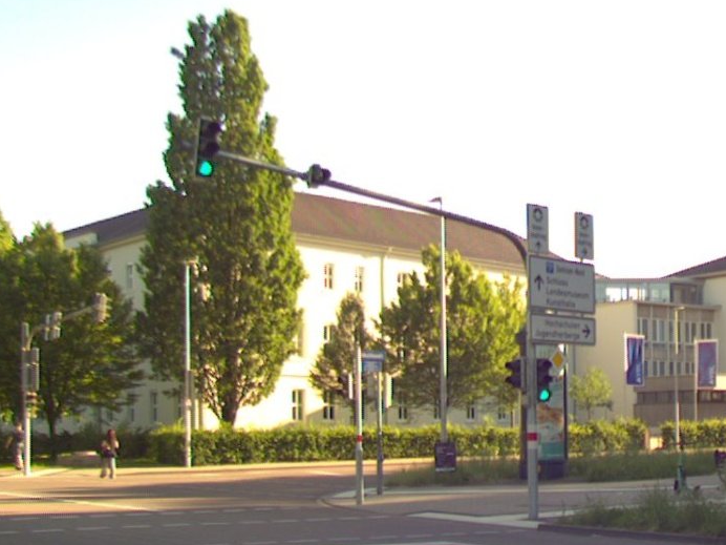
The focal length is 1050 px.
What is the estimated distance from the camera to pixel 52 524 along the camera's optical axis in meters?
18.7

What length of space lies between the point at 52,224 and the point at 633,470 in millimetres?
34022

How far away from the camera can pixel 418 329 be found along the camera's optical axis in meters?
57.8

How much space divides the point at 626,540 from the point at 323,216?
58.8 m

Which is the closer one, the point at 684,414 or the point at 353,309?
the point at 353,309

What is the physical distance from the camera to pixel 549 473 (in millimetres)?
30530

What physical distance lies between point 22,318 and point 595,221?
130 ft

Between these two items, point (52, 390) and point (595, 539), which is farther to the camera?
point (52, 390)

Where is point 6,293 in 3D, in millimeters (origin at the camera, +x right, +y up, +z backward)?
(-15944, -1123, -51397)

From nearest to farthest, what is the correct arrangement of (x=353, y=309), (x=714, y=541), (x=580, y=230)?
(x=714, y=541), (x=580, y=230), (x=353, y=309)

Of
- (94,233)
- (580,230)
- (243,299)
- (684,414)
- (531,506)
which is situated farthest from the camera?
(94,233)

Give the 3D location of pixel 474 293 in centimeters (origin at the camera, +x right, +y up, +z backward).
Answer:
(631, -115, -5874)

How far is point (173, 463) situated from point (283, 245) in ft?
37.2

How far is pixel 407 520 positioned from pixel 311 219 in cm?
5254

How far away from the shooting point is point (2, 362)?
50522 mm

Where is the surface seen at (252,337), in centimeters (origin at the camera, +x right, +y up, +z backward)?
(-533, -321, -5376)

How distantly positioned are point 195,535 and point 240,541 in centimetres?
137

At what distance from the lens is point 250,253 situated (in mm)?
50940

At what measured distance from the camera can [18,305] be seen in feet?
170

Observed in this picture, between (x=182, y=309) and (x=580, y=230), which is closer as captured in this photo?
(x=580, y=230)

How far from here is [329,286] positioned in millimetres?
69818

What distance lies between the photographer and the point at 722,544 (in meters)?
14.3

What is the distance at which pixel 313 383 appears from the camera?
2237 inches
